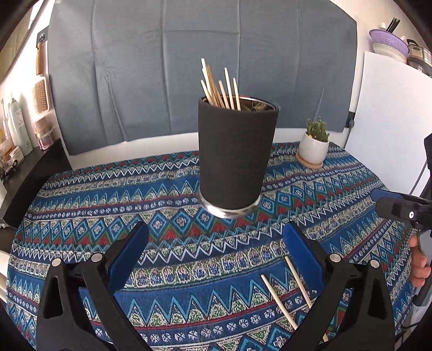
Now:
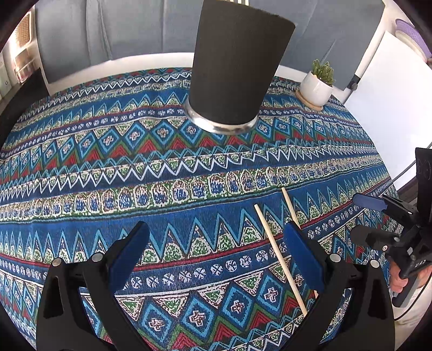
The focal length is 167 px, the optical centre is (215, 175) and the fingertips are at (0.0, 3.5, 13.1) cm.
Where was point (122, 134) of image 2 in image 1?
[147, 222]
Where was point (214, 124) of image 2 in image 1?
[223, 210]
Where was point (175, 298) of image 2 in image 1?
[198, 348]
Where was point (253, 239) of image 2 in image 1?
[261, 302]
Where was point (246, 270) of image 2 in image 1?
[257, 325]
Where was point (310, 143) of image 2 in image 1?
[311, 207]
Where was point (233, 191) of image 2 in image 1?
[242, 266]
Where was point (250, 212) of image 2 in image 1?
[258, 281]
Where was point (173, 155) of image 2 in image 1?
[191, 242]
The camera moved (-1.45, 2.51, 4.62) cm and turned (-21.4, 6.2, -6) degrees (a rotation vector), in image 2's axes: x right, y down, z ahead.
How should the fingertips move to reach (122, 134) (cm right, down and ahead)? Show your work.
In image 1: (147, 222)
Lens distortion: too large to triangulate
Depth ≈ 18.9 cm
Right of the camera ≈ -12.2 cm
Down from the camera ≈ -5.4 cm
From the fingertips = (right, down, depth) - fingertips = (-12.2, -5.4, 18.9) - (0.0, 3.5, 13.1) = (-12.2, -8.9, 5.8) cm
If I closed now, would that point be between the fingertips? no
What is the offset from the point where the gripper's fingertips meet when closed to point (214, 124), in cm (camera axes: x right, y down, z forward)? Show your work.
In image 1: (223, 210)
Lens distortion: too large to triangulate
Depth ≈ 21.3 cm
Right of the camera ≈ -0.1 cm
Down from the camera ≈ -6.8 cm
From the fingertips = (right, down, depth) - fingertips = (-0.1, -6.8, 21.3) - (0.0, 3.5, 13.1) = (-0.1, -10.3, 8.2) cm
If I closed now, would that point be between the fingertips? no
